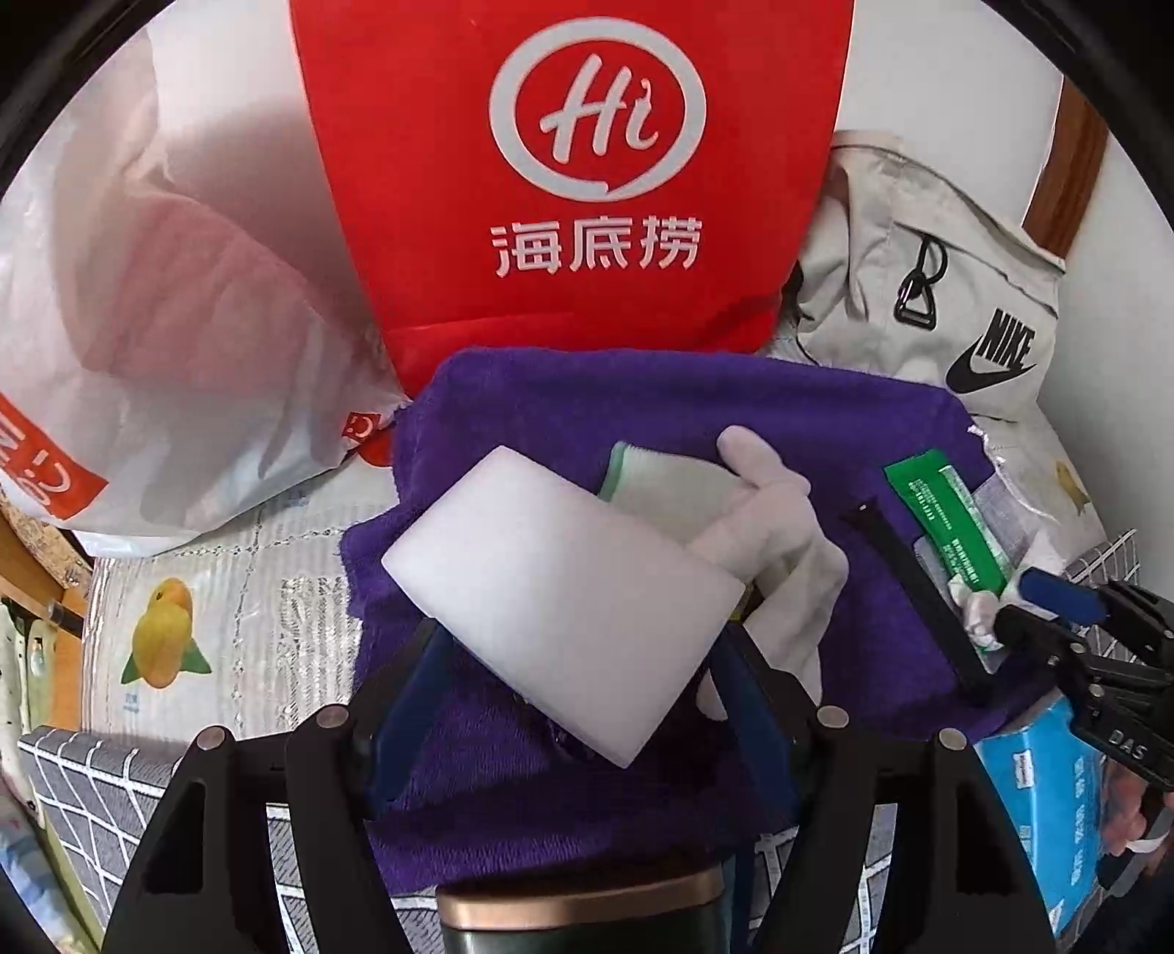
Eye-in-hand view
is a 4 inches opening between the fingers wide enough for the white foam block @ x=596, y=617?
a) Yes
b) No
a
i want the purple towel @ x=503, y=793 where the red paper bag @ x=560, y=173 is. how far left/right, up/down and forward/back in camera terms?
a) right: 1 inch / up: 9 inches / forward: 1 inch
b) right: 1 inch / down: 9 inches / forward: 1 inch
a
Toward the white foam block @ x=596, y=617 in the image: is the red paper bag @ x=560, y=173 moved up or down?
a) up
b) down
b
